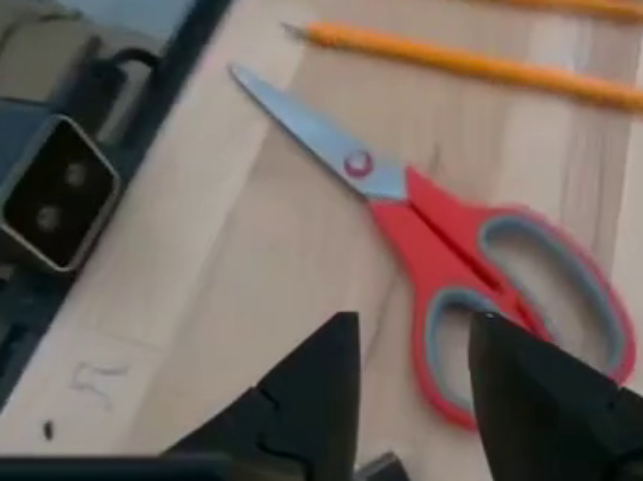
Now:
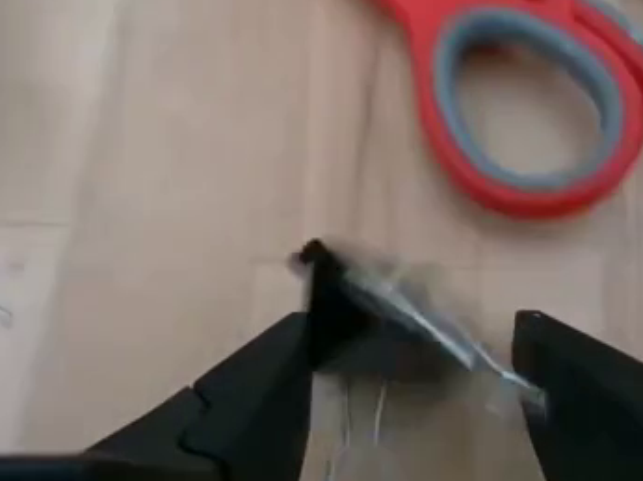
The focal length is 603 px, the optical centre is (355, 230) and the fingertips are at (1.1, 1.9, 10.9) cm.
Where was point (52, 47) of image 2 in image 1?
[181, 221]
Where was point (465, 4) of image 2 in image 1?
[452, 281]
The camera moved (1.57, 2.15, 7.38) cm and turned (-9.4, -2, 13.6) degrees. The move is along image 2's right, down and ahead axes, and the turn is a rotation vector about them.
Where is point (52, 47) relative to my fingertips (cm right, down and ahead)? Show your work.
Same point in image 1: (181, 221)
Lens distortion: small
Without the rotation = (181, 221) rotated by (9.4, 2, -13.6) degrees = (193, 162)
Shift in x = 193 - 52 = 141 px
Pixels from centre = 193 - 355 = -162 px
Depth = (focal length * move right - pixels from centre * move ahead) / shift = (603 * 1.57 - (-162) * 7.38) / 141 = (946.71 - (-1195.56)) / 141 = 2142.27 / 141 = 15.2 cm
Right of the camera = (x - centre x) * depth / focal length = (52 - 355) * 15.2 / 603 = -7.6 cm
Down from the camera = (y - centre y) * depth / focal length = (47 - 230) * 15.2 / 603 = -4.6 cm
Offset = (right, down, depth) - fingertips = (-7.6, -4.6, 15.2) - (1.1, 1.9, 10.9) = (-8.7, -6.5, 4.3) cm
Between the fingers? no
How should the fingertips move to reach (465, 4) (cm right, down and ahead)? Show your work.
Same point in image 1: (452, 281)
Lens distortion: small
Without the rotation = (452, 281) rotated by (9.4, 2, -13.6) degrees = (471, 156)
Shift in y = 156 - 4 = 152 px
Pixels from centre = 156 - 230 = -74 px
Depth = (focal length * move down - pixels from centre * move ahead) / shift = (603 * 2.15 - (-74) * 7.38) / 152 = (1296.45 - (-546.12)) / 152 = 1842.57 / 152 = 12.1 cm
Right of the camera = (x - centre x) * depth / focal length = (465 - 355) * 12.1 / 603 = 2.2 cm
Down from the camera = (y - centre y) * depth / focal length = (4 - 230) * 12.1 / 603 = -4.5 cm
Offset = (right, down, depth) - fingertips = (2.2, -4.5, 12.1) - (1.1, 1.9, 10.9) = (1.1, -6.4, 1.2) cm
Between the fingers? no
